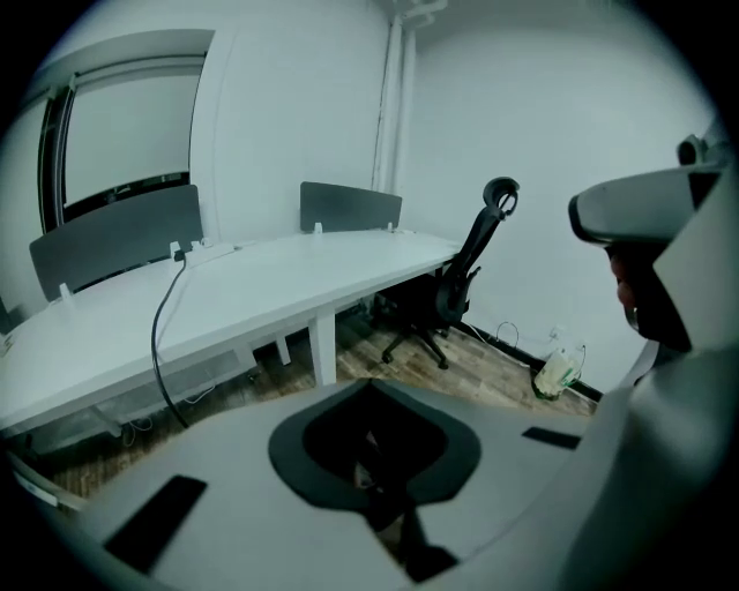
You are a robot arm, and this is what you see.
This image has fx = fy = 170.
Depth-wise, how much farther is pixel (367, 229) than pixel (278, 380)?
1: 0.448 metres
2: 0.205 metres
2
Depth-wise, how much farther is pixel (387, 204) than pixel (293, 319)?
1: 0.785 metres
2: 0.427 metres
1
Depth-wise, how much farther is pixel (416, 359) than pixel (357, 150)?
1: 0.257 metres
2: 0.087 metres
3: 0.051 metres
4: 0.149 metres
1
